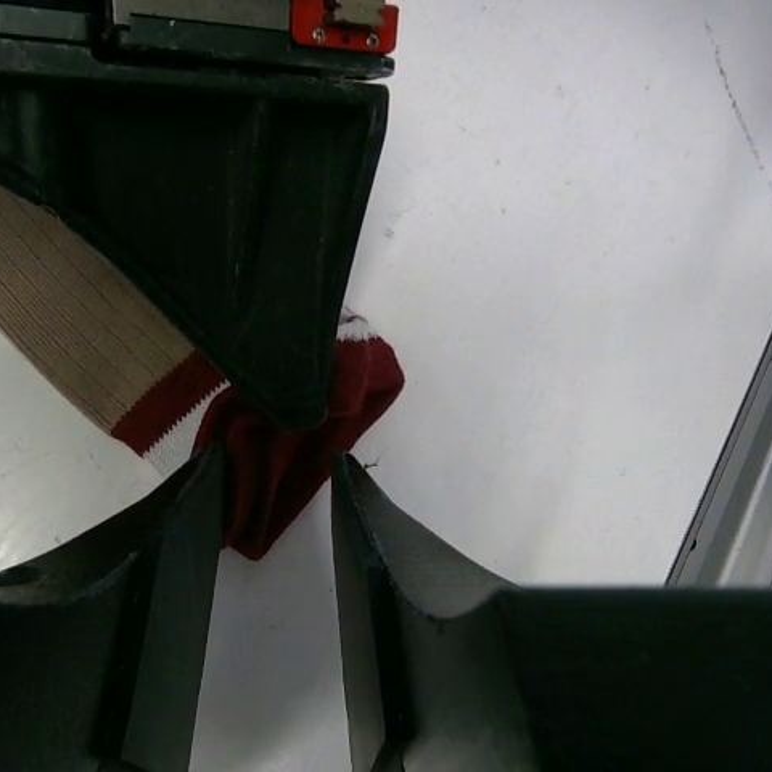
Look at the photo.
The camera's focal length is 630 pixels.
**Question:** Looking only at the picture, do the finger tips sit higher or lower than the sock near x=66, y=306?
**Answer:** Lower.

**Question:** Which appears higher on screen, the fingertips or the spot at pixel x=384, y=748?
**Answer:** The fingertips.

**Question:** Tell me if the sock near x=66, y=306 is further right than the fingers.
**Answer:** no

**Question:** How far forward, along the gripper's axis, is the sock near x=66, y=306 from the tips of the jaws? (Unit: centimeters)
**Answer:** About 4.3cm.

